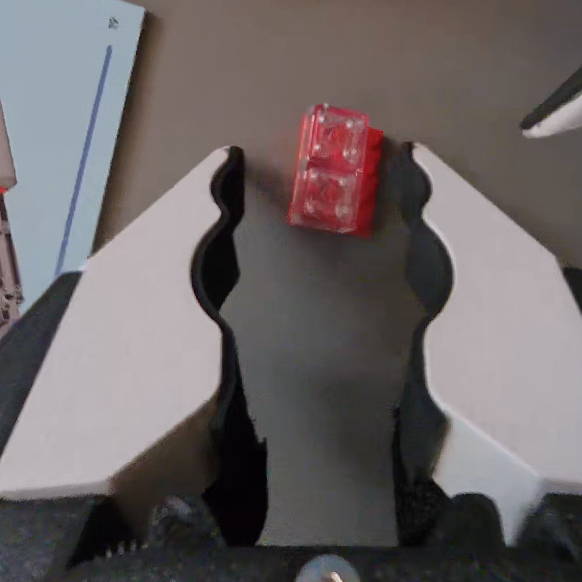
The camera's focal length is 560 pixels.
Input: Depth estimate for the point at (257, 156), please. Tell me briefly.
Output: About 15.4 centimeters from the camera.
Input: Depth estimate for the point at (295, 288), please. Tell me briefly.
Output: About 15.7 centimeters from the camera.
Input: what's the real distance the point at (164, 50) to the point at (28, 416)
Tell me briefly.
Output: The distance is about 10.8 centimeters.
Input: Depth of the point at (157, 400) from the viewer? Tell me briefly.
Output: Approximately 7.6 centimeters.
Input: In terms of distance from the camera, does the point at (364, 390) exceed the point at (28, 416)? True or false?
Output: True.
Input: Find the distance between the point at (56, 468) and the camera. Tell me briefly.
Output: Close to 7.0 centimeters.
